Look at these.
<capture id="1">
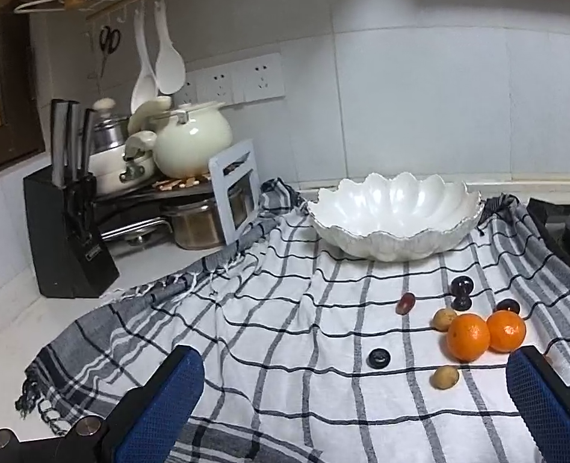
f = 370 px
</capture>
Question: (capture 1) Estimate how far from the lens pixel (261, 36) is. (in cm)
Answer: approximately 66.2cm

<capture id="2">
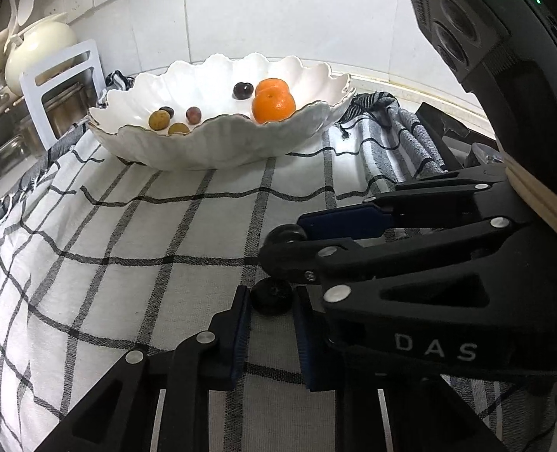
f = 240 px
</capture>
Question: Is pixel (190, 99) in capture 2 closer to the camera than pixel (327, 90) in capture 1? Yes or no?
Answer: yes

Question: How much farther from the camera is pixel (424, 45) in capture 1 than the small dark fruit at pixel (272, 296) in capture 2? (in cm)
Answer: 47.1cm

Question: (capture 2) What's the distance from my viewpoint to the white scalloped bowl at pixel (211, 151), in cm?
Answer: approximately 14.9cm

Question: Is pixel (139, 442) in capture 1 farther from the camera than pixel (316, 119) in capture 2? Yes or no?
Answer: no

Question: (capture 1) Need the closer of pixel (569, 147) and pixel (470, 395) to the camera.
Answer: pixel (470, 395)

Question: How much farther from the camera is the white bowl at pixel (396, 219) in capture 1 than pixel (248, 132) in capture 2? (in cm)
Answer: 50.7cm

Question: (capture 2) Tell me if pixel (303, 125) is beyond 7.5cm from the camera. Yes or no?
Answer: yes

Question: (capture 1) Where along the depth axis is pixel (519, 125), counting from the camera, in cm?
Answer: approximately 59.3cm

